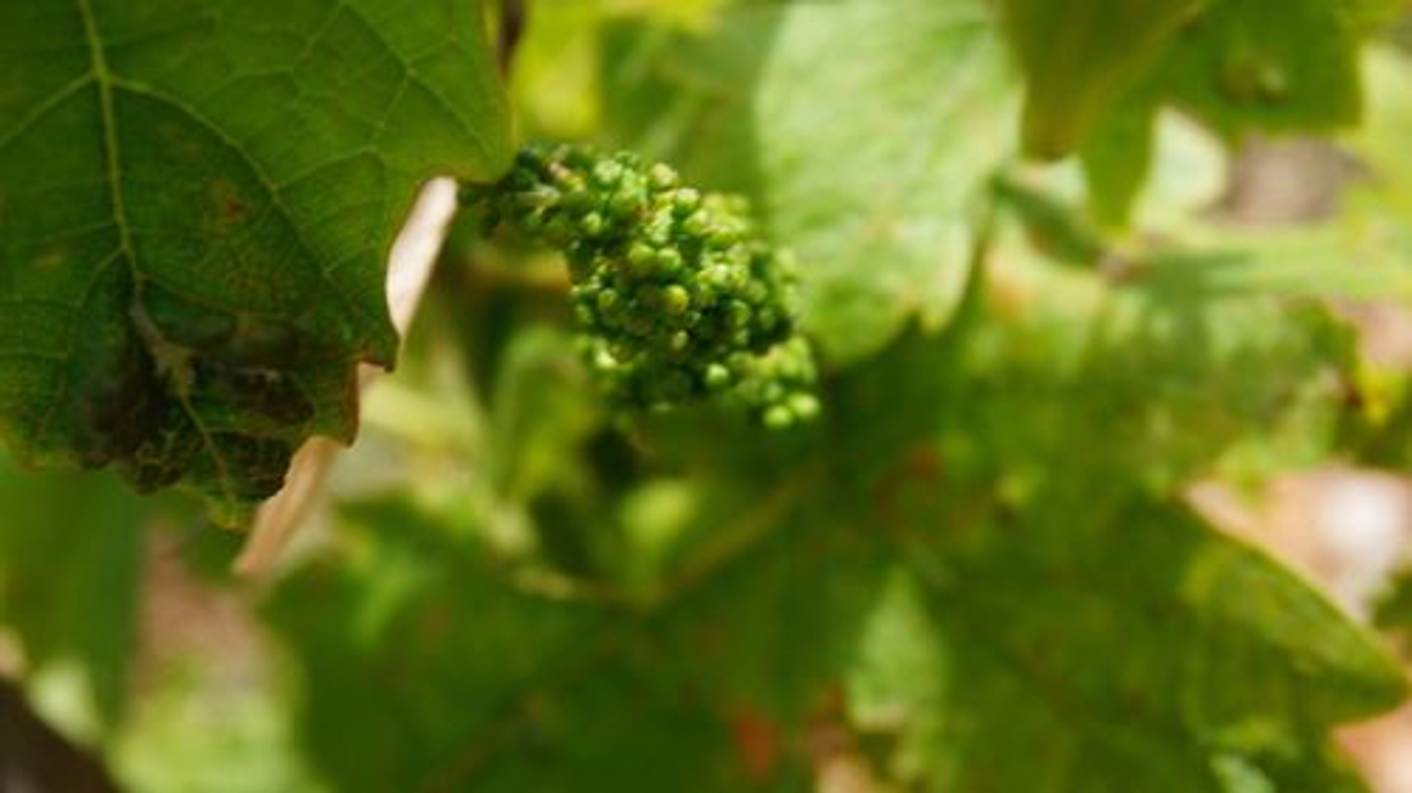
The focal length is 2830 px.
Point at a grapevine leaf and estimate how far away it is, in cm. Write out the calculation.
Pixel: (1136, 661)
Endpoints: (938, 639), (1402, 689)
Size in pixels = √((1402 − 938)² + (689 − 639)²) = 467 px
Real size ≈ 8.0 cm
Distance from the camera = focal length × real size ÷ size in pixels = 2830 × 8.0 ÷ 467 = 48.5 cm
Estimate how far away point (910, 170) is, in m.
0.488
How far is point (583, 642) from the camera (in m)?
0.576
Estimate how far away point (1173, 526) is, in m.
0.488
